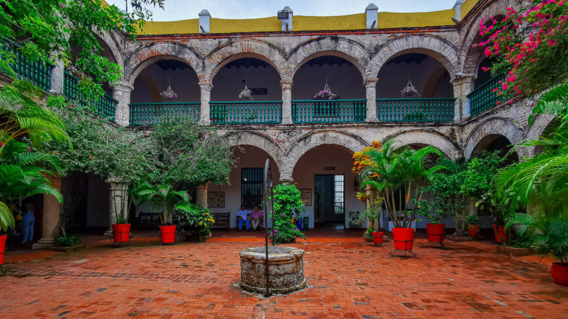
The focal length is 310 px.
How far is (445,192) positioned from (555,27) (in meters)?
4.98

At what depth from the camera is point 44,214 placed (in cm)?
778

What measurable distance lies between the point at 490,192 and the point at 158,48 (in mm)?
10634

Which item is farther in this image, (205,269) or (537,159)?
(205,269)

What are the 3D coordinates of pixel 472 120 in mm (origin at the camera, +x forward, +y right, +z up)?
(9727, 5773, 1220)

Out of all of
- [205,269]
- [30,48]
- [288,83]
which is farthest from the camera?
[288,83]

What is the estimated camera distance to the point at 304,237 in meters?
8.51

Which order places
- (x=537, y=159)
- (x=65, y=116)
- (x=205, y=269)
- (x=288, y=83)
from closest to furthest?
(x=537, y=159), (x=205, y=269), (x=65, y=116), (x=288, y=83)

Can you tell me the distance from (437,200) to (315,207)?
566 cm

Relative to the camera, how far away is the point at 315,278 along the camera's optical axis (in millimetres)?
5217

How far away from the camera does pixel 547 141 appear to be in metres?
3.69

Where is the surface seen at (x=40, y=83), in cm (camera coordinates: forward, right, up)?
(756, -612, 192)

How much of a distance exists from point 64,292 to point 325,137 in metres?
7.97

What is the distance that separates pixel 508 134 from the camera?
8.03 meters

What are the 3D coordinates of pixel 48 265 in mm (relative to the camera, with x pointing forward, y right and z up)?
(6001, -4653, -2076)

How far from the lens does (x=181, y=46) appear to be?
34.9 feet

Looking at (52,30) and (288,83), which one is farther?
(288,83)

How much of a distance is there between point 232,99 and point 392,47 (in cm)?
662

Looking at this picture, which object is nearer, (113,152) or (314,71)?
(113,152)

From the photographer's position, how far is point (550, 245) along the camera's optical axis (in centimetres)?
479

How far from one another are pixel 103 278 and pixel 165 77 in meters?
10.4

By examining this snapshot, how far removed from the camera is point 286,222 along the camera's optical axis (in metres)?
8.69

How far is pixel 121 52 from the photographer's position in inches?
410
